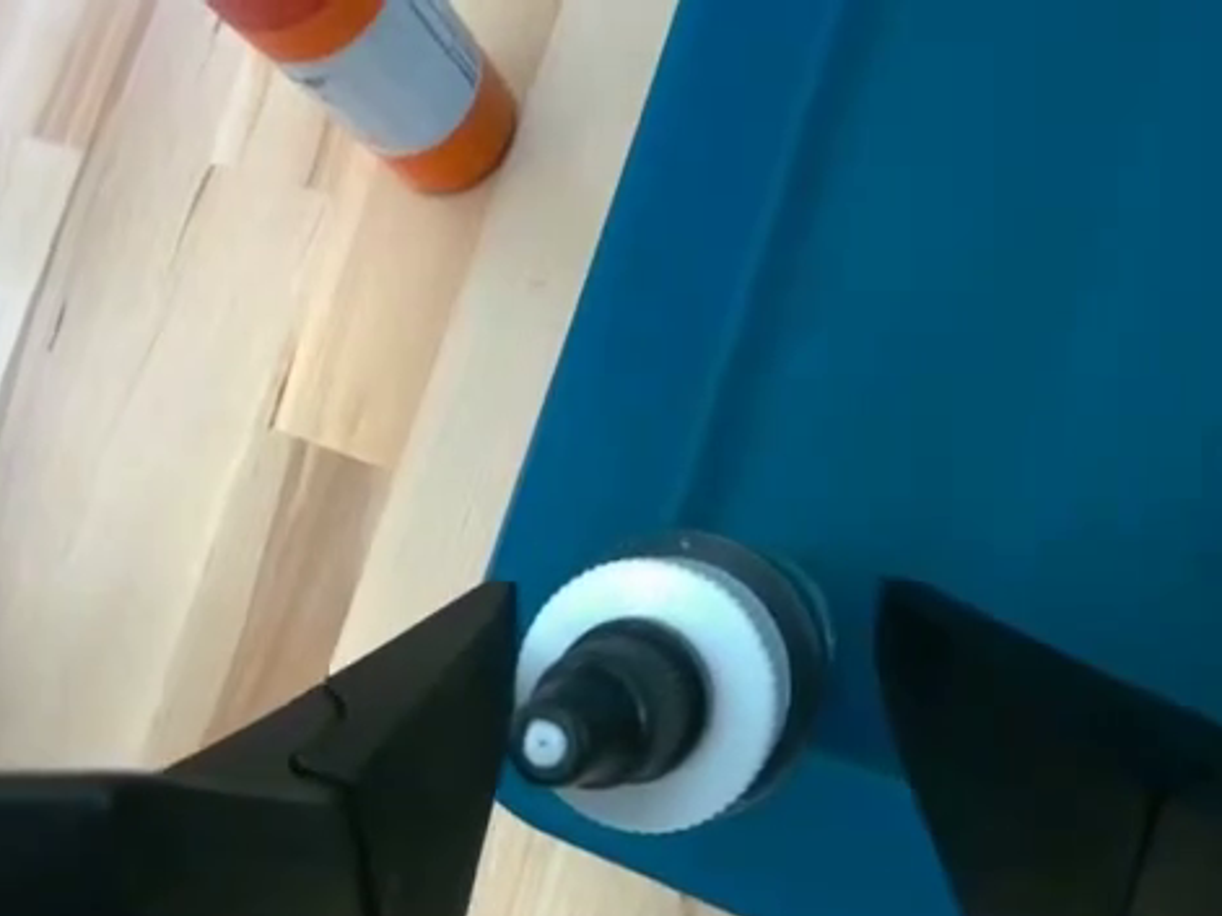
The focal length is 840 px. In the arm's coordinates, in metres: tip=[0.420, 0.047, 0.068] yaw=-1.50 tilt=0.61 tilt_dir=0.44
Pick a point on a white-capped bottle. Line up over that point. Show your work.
White-capped bottle: at (647, 686)
Where the gripper would land: (703, 621)
Error right in the picture ≈ 0.001 m
Error up in the picture ≈ -0.007 m
Picture right, in the arm's axes = (cos(yaw), sin(yaw)) = (cos(-1.50), sin(-1.50)) = (0.071, -0.997)
Picture up, in the arm's axes = (-sin(yaw), cos(yaw)) = (0.997, 0.071)
Move = error right × picture right + error up × picture up = 0.001 × (0.071, -0.997) + (-0.007) × (0.997, 0.071) = (-0.007, -0.001) m
New position = tip + move = (0.420, 0.047) + (-0.007, -0.001) = (0.413, 0.046) m
Length of the move = √((-0.007)² + (-0.001)²) = 0.007 m
Lined up before the move (within 0.02 m)? 0.007 < 0.02, so yes
